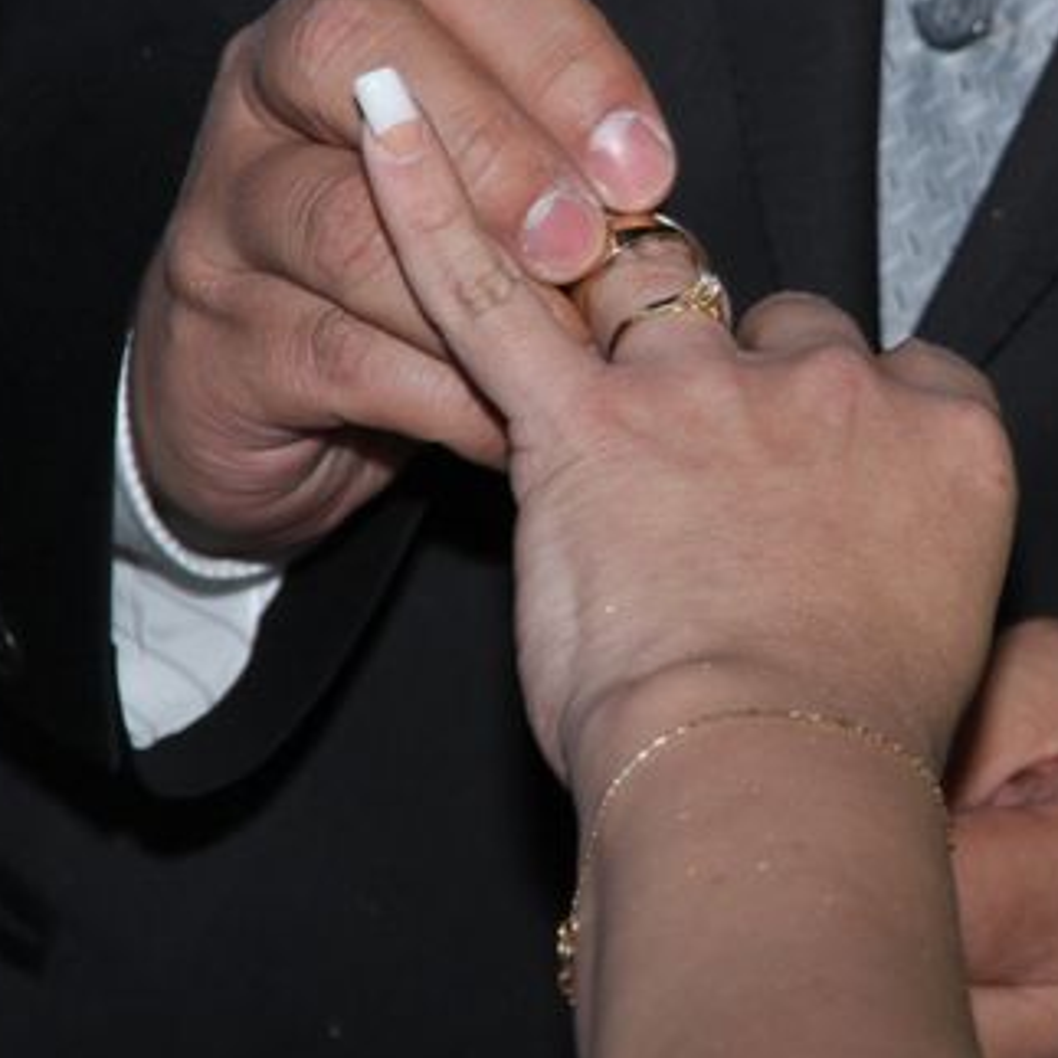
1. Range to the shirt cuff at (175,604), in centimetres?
85.4
